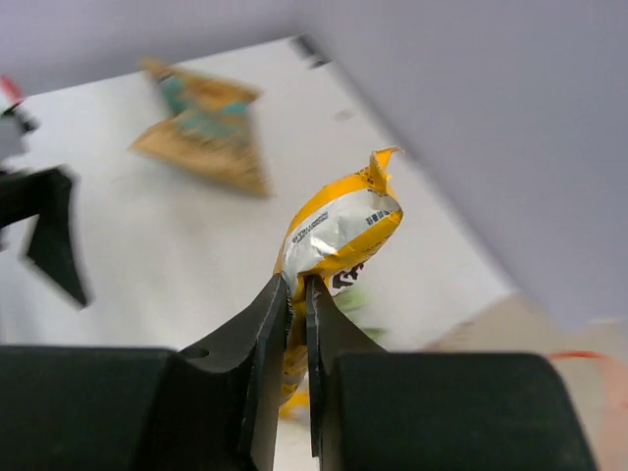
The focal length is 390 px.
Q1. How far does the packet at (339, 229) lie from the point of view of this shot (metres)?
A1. 0.129 m

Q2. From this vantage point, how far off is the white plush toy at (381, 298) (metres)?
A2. not found

